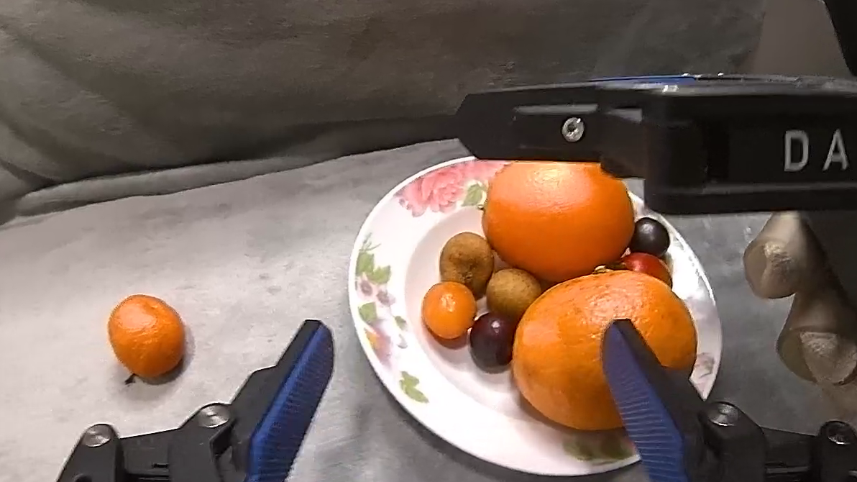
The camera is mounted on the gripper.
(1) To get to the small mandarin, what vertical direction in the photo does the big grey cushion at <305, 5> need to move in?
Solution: down
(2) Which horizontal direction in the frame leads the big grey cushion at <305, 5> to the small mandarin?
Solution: right
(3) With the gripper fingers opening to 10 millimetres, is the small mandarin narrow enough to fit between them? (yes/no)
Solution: no
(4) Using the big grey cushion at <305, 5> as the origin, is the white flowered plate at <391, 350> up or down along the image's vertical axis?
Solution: down
